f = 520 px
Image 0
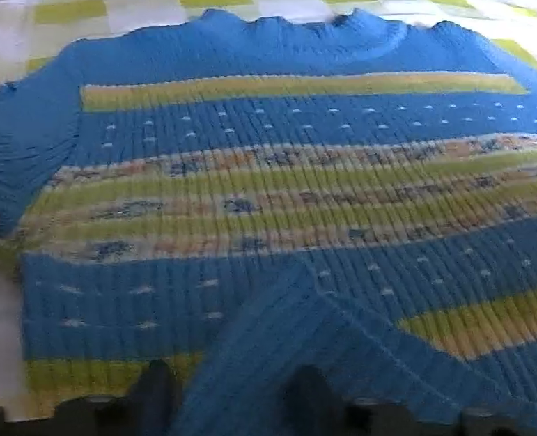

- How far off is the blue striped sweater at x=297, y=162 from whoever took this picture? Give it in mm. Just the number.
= 243
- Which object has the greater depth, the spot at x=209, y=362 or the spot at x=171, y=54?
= spot at x=171, y=54
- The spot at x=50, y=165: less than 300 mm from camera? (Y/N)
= Y.
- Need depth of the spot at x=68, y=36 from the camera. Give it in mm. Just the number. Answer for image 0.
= 331
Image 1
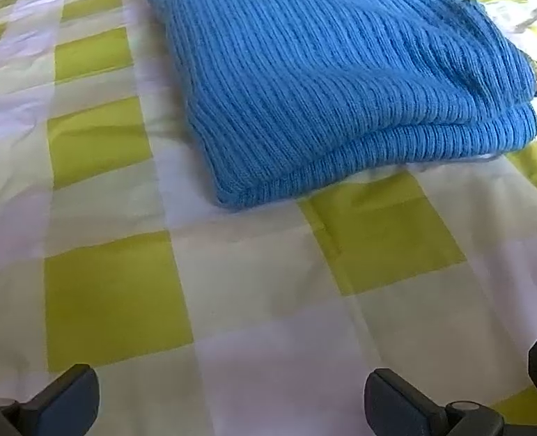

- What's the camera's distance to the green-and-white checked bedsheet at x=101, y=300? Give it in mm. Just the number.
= 201
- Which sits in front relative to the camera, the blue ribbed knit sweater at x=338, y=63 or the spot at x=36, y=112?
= blue ribbed knit sweater at x=338, y=63
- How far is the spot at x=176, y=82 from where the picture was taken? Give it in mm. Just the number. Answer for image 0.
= 277
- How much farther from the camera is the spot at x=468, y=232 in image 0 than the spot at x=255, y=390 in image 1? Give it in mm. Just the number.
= 54
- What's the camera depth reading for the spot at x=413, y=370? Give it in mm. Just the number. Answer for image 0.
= 161
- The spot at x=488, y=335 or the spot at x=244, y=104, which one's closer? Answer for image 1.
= spot at x=488, y=335
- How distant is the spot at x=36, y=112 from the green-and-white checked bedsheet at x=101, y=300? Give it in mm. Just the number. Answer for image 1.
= 167
